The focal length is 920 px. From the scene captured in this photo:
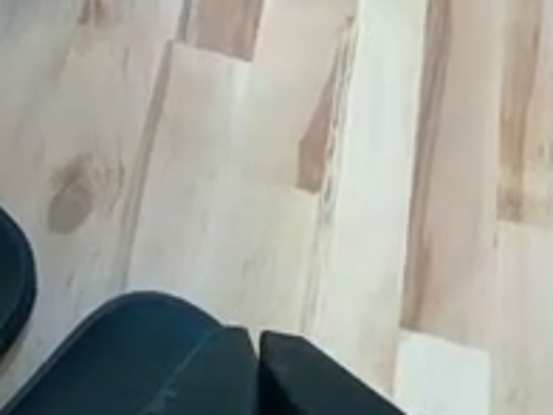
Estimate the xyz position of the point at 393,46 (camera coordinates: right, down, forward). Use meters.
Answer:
(0.061, -0.085, 0.494)

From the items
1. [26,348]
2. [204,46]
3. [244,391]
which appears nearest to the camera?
[244,391]

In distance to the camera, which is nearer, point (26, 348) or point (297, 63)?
point (26, 348)

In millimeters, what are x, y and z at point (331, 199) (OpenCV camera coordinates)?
(25, -4, 442)

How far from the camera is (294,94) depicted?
463mm

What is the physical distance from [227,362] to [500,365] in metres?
0.356

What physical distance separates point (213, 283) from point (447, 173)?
0.139m

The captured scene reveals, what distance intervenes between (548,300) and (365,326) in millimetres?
97

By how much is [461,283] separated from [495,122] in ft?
0.319

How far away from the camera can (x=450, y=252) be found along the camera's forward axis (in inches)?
17.63

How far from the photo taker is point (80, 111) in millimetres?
424

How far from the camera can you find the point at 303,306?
41.4 cm

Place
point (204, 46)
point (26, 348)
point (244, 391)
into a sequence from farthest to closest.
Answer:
point (204, 46), point (26, 348), point (244, 391)

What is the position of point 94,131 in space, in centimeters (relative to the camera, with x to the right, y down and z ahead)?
(-8.5, -3.5, 42.2)

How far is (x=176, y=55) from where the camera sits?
0.454 m

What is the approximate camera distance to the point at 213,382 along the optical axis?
88mm

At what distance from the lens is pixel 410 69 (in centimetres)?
49.0

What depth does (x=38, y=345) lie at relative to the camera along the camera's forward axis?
1.216ft

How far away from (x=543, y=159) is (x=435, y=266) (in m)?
0.094

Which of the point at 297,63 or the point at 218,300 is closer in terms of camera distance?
the point at 218,300

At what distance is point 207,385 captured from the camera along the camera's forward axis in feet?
0.286

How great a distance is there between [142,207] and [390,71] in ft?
0.516
